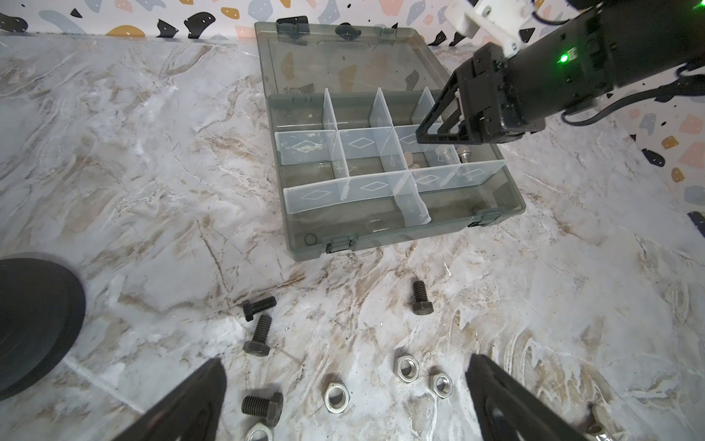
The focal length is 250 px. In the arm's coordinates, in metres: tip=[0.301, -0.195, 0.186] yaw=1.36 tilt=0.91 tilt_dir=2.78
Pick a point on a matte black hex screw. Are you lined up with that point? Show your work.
Matte black hex screw: at (250, 308)
Spot straight below the gripper: (316, 357)
Offset right in the image ≈ -0.068 m
Offset up in the image ≈ 0.042 m
Image right, in the arm's axes = (cos(yaw), sin(yaw)) = (cos(1.36), sin(1.36)) = (0.209, 0.978)
Image up, in the arm's axes = (-sin(yaw), cos(yaw)) = (-0.978, 0.209)
Move = offset right * image right + offset up * image up = -0.068 * (0.209, 0.978) + 0.042 * (-0.978, 0.209) = (-0.055, -0.058) m
Goal = tip + move = (0.301, -0.195) + (-0.055, -0.058) = (0.246, -0.253) m
Distance to move = sqrt((-0.055)^2 + (-0.058)^2) = 0.080 m
Lined up (within 0.02 m)? 0.080 >= 0.02, so no
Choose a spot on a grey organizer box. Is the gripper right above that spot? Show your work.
Grey organizer box: at (363, 195)
Spot straight below the gripper: (316, 357)
Offset right in the image ≈ 0.050 m
Offset up in the image ≈ 0.173 m
Image right, in the arm's axes = (cos(yaw), sin(yaw)) = (cos(1.36), sin(1.36)) = (0.209, 0.978)
Image up, in the arm's axes = (-sin(yaw), cos(yaw)) = (-0.978, 0.209)
Move = offset right * image right + offset up * image up = 0.050 * (0.209, 0.978) + 0.173 * (-0.978, 0.209) = (-0.159, 0.085) m
Goal = tip + move = (0.301, -0.195) + (-0.159, 0.085) = (0.142, -0.110) m
Distance to move = sqrt((-0.159)^2 + 0.085^2) = 0.180 m
Lined up (within 0.02 m)? 0.180 >= 0.02, so no
